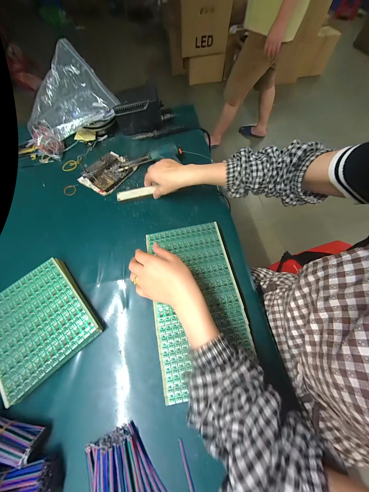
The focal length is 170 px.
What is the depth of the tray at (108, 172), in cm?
50.5
